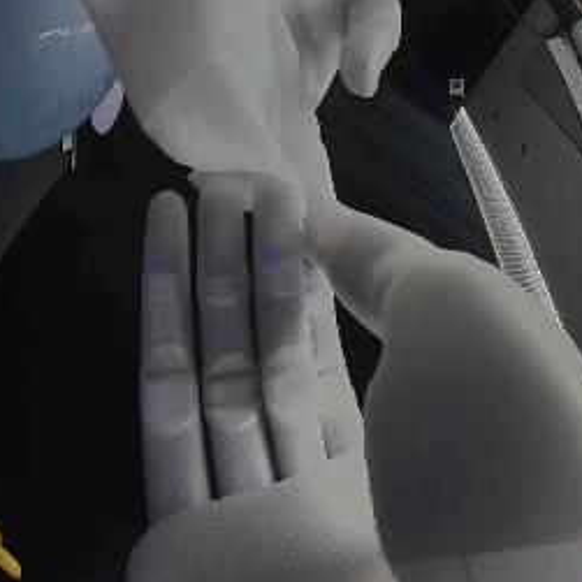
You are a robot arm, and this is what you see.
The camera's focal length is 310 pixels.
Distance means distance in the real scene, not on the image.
The estimated distance from the spot at pixel (492, 91) to the spot at pixel (432, 5) is 2.5 feet.
The depth at the spot at pixel (432, 5) is 6.5 feet.
Out of the spot at pixel (444, 179) and the spot at pixel (432, 19), the one further from the camera is the spot at pixel (432, 19).
The spot at pixel (432, 19) lies at a distance from the spot at pixel (467, 184) of about 4.0 feet.
The camera sees the spot at pixel (441, 54) at a depth of 7.1 feet.
Taking depth into account, the spot at pixel (444, 179) and the spot at pixel (437, 84) are 3.6 feet apart.
In this image, the depth of the spot at pixel (467, 184) is roughly 6.3 feet.
